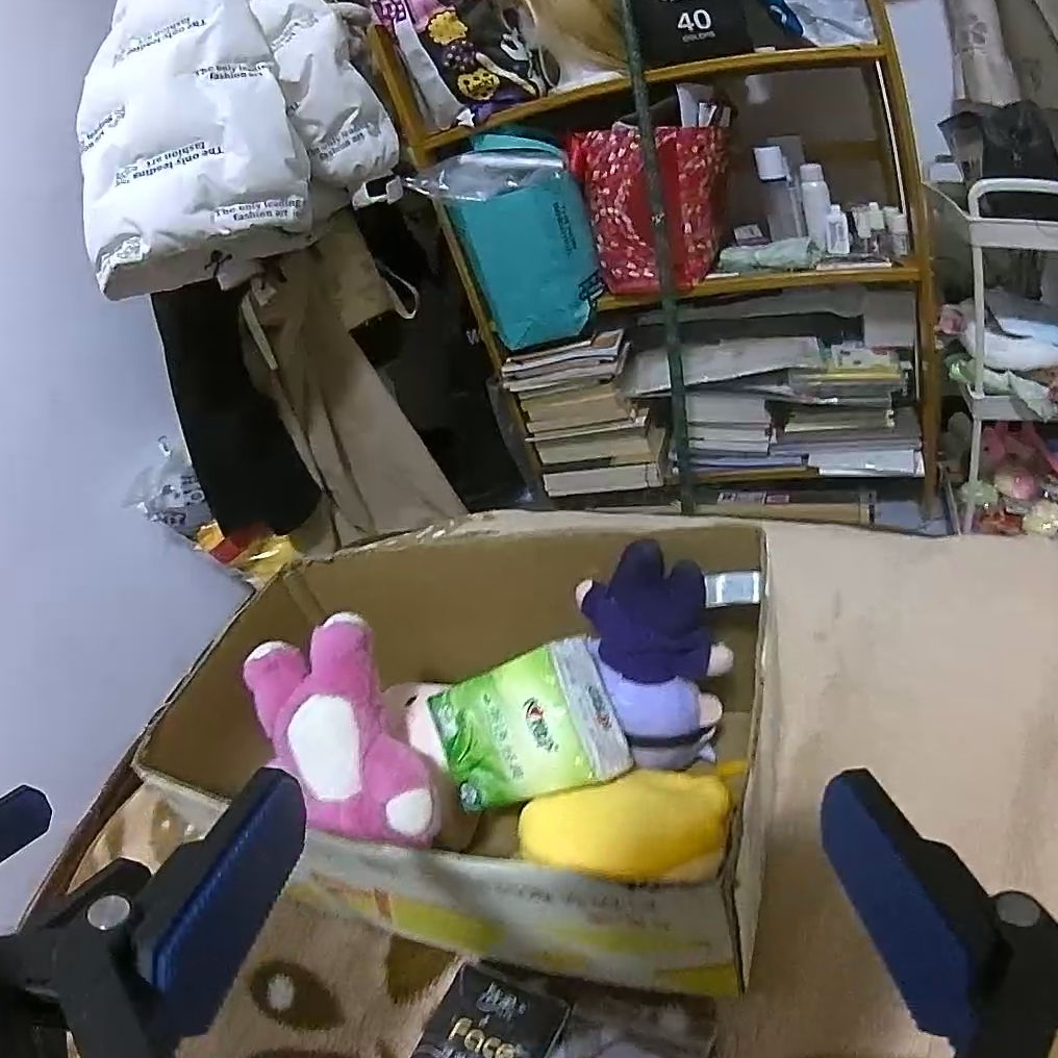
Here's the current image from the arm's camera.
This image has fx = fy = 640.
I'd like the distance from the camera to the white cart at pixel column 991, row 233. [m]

0.512

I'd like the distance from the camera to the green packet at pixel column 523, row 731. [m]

0.227

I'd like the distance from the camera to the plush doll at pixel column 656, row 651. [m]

0.236

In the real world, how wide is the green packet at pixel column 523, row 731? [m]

0.050

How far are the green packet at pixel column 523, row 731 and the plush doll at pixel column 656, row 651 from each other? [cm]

5.7

